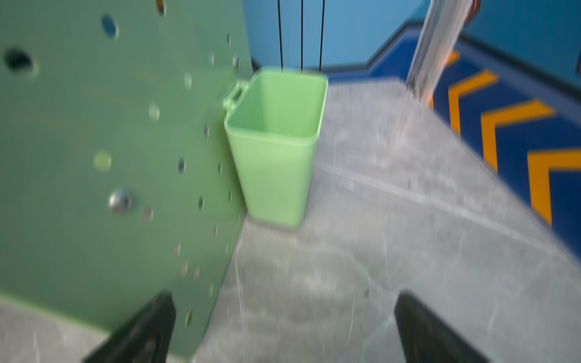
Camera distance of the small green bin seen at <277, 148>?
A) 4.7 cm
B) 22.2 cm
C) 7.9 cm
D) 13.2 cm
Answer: D)
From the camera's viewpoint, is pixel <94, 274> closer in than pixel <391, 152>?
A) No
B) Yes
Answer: B)
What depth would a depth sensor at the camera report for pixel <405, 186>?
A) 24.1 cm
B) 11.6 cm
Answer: A)
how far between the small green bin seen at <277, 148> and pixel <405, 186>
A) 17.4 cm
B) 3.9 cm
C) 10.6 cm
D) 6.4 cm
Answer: A)
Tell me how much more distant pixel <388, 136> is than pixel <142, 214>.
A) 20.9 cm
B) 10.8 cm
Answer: A)
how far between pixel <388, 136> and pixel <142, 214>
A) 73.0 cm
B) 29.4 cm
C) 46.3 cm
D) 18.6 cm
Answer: B)
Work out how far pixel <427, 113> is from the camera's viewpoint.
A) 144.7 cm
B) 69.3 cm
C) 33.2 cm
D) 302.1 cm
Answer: C)
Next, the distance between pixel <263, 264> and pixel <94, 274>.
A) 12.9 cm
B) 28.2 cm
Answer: A)
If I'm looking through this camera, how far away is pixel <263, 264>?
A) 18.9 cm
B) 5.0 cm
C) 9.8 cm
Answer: A)
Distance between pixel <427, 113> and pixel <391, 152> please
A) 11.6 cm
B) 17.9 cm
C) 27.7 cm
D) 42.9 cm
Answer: A)
